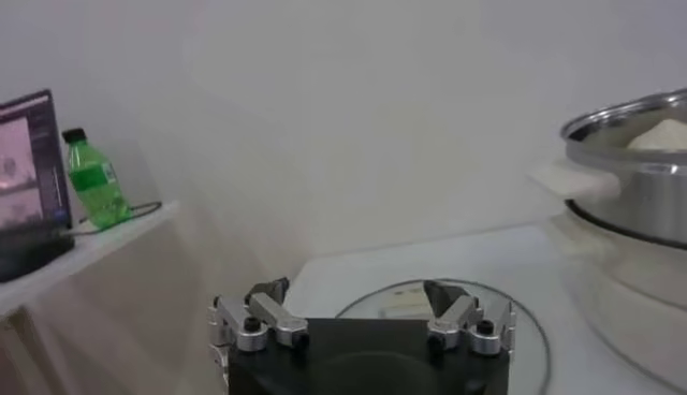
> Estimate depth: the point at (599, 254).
about 315 millimeters
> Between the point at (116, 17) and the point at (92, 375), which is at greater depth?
the point at (92, 375)
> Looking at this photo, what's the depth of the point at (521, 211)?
about 656 millimeters
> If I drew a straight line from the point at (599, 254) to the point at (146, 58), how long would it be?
about 815 millimeters
